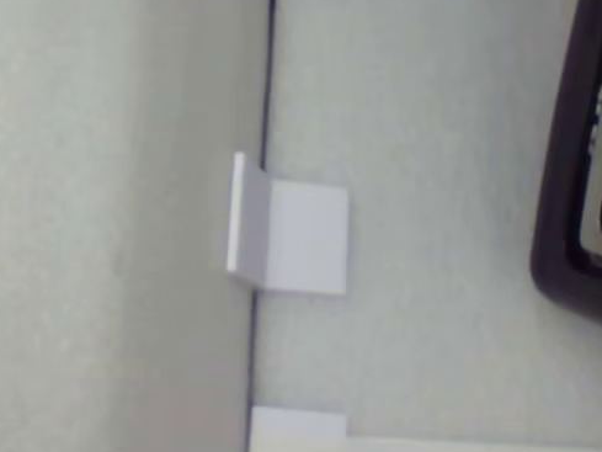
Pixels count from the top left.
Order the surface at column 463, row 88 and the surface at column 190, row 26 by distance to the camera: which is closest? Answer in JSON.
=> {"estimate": "surface at column 190, row 26"}
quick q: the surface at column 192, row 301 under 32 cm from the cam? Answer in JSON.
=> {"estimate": false}
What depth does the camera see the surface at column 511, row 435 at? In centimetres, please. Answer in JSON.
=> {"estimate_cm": 62.3}
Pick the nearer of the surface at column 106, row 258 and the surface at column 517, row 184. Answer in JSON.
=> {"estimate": "surface at column 106, row 258"}
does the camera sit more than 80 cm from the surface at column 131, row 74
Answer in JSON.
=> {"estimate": false}
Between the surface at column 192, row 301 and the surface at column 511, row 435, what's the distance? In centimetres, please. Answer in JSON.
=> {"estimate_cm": 25.2}
